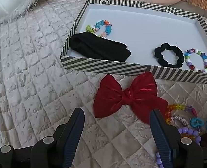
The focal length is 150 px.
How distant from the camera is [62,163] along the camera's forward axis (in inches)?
2.67

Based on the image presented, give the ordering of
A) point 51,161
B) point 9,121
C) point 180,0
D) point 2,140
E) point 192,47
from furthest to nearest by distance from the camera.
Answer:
point 180,0, point 192,47, point 9,121, point 2,140, point 51,161

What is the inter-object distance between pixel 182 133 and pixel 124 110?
96 millimetres

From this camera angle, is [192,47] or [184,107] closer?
[184,107]

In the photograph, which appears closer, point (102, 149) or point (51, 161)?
point (51, 161)

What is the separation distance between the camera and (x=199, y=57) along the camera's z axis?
290mm

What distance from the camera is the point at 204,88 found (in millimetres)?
249

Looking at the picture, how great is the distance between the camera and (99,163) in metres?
0.184

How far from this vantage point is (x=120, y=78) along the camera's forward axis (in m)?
0.263

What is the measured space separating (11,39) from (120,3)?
1.014 ft

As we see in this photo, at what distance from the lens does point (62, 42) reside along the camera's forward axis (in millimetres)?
322

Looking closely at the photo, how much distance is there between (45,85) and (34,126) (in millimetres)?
78

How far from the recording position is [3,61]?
29.1 centimetres

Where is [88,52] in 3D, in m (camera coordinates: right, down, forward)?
(-0.027, -0.056, 0.268)

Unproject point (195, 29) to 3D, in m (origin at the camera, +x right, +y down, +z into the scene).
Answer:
(0.262, -0.156, 0.352)

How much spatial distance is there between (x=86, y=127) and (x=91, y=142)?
0.024 meters

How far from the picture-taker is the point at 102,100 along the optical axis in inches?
8.84
